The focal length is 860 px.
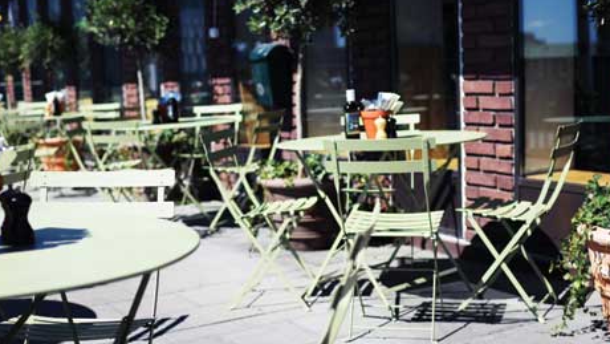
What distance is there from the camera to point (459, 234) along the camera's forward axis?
5.42 m

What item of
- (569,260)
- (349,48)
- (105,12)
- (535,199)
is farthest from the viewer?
(105,12)

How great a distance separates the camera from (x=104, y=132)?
9.24 metres

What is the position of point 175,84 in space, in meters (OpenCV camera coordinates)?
(-1.43, -0.97, 9.48)

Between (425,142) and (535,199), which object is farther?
(535,199)

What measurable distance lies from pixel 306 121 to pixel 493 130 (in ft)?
7.74

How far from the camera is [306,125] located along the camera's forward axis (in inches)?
285

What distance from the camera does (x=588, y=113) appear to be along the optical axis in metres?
5.72

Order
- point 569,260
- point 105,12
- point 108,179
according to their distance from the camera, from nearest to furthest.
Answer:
point 108,179 < point 569,260 < point 105,12

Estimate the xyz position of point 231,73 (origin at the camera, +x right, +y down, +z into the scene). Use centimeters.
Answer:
(-72, -96, 835)

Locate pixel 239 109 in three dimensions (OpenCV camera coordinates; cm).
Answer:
(-57, -54, 747)

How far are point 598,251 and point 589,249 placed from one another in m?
0.07

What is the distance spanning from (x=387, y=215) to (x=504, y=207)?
0.61 metres

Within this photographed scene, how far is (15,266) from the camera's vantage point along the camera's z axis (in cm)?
197

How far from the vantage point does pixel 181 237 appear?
89.9 inches

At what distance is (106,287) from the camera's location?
4.91 metres

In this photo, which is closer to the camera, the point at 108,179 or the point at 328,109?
the point at 108,179

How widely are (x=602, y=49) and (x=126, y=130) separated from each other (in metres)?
4.01

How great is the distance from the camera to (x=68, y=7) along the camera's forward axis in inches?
480

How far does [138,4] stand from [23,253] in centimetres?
703

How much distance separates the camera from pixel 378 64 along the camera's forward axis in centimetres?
610

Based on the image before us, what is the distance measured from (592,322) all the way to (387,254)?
1.77 meters

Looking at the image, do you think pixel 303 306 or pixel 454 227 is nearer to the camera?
pixel 303 306
